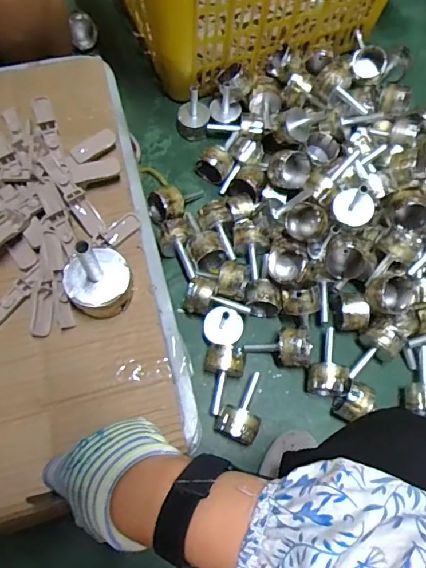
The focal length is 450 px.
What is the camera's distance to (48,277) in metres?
0.448

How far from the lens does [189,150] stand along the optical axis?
880 millimetres

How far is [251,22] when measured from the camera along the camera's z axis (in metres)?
0.797

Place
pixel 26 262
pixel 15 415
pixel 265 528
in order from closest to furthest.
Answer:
pixel 265 528, pixel 15 415, pixel 26 262

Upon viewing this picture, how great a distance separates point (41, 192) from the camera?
0.473 meters

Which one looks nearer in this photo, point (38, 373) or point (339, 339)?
point (38, 373)

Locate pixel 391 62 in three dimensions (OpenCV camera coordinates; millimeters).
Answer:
(377, -466, 939)

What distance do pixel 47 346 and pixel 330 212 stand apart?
19.03 inches

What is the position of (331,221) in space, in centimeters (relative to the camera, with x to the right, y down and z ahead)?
(19.4, -10.1, 72.7)

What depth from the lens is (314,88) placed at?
0.803m

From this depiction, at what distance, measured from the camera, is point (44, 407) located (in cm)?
42.4

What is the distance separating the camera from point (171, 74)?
0.873 meters

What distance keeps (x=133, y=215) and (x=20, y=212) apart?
0.114 meters

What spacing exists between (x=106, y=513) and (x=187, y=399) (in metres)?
0.165

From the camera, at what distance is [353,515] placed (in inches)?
9.22

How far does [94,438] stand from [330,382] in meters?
0.438

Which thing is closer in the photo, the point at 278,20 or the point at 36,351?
the point at 36,351

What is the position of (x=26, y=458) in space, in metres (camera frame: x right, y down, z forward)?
(-0.168, 0.157, 0.402)

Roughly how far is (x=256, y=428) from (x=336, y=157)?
473mm

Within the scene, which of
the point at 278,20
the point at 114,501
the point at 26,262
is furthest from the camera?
the point at 278,20

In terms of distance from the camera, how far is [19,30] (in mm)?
551

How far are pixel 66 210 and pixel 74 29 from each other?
0.662 meters

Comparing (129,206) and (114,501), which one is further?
(129,206)
